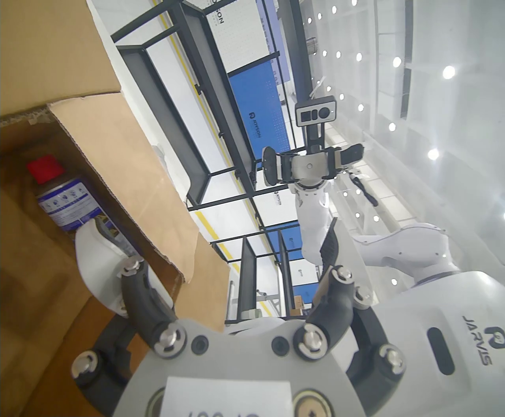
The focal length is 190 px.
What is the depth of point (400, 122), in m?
4.202
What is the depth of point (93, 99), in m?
0.172
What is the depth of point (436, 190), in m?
4.132
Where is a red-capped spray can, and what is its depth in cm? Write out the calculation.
Location: (63, 197)
Edge pixels: (58, 226), (94, 198)
Span in the image = sqrt((94 - 58)^2 + (226 - 198)^2) = 46 px
Actual span: about 5.8 cm
Depth = focal length * actual span / span in the image = 190 * 5.8 / 46 = 24.0 cm
